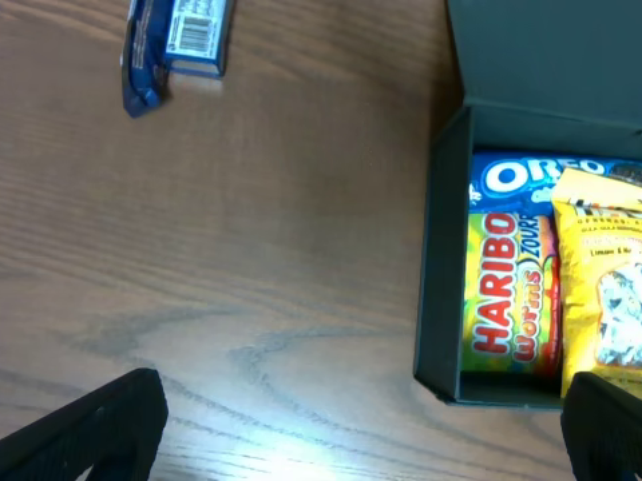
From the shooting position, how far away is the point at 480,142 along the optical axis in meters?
0.30

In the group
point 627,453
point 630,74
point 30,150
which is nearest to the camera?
point 627,453

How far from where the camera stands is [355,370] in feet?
1.04

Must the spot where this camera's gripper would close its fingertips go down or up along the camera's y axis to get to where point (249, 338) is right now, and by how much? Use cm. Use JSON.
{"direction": "down", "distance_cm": 3.7}

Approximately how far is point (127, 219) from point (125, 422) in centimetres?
26.4

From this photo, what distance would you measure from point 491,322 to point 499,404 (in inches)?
3.17

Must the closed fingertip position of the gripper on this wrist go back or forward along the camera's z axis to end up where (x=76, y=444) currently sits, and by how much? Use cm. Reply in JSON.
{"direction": "back", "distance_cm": 2.2}

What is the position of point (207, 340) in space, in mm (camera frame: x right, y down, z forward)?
(-79, 71, 316)

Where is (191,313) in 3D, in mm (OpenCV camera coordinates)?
(-91, 52, 318)

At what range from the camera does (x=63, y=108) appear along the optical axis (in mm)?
333

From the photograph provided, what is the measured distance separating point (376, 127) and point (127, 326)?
0.767ft

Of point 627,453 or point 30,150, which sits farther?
point 30,150

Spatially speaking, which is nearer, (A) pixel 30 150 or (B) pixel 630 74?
(B) pixel 630 74

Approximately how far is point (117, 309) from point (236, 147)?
5.63 inches

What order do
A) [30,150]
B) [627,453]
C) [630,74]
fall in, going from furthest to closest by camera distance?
[30,150] > [630,74] > [627,453]

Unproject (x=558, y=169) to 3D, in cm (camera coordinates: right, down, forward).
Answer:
(16.5, -5.0, 28.8)

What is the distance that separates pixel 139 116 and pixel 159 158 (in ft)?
0.12

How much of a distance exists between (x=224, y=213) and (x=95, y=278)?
3.90 inches

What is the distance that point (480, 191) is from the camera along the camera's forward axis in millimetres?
295

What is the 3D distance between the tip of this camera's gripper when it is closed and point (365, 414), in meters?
0.24

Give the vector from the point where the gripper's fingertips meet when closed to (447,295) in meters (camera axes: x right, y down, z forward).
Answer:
(0.071, 0.001, 0.170)

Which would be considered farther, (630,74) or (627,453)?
(630,74)

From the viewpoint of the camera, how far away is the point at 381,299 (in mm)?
323

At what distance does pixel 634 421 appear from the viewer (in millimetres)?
66

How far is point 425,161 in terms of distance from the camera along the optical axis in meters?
0.34

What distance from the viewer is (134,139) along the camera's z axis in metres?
0.33

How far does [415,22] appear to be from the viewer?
35.2 cm
